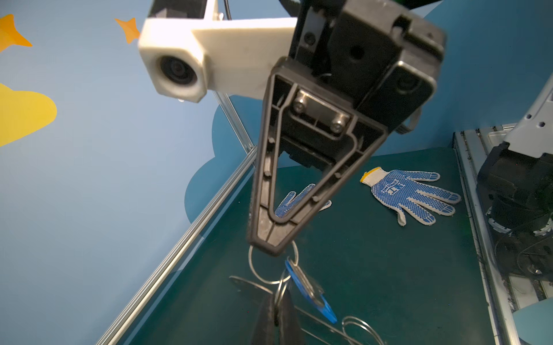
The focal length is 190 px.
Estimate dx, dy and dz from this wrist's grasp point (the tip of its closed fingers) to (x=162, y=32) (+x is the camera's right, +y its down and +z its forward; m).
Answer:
(-0.053, -0.124, 0.001)

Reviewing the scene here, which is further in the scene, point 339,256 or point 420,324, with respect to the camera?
point 339,256

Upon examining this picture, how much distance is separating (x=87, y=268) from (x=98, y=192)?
17.4cm

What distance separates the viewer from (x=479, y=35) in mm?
427

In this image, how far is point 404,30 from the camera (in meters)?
0.076

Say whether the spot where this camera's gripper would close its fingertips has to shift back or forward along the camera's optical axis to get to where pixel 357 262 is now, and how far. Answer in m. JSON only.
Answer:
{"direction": "forward", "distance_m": 0.322}

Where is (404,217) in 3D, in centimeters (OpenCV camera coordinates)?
(30.5, 5.3, 44.4)

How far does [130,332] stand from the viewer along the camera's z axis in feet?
1.694

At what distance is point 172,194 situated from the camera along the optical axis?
2.079ft

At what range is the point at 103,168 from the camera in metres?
0.497

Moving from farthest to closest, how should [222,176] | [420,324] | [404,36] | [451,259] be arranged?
[222,176], [451,259], [420,324], [404,36]

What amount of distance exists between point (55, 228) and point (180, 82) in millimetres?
550

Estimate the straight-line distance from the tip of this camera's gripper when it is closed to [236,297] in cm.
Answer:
43.8

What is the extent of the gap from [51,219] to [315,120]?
61.0 cm

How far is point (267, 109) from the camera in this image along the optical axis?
0.304 feet

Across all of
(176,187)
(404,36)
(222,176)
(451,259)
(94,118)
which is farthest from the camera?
(222,176)

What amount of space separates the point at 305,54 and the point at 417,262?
0.424m

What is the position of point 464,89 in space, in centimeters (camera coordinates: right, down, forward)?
(48.7, -24.5, 49.1)

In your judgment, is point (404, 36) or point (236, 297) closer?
point (404, 36)

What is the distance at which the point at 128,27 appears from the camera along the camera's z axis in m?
0.531

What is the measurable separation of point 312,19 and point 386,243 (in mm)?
441

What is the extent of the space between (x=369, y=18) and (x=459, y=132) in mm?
695

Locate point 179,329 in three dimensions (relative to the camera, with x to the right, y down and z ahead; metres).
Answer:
(-0.228, 0.317, 0.479)

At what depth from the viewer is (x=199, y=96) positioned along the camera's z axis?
0.119 metres

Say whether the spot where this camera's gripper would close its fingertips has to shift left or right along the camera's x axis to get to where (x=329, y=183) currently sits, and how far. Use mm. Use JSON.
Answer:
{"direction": "right", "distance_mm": 29}

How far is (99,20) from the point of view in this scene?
483 millimetres

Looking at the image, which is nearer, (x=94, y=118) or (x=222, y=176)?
(x=94, y=118)
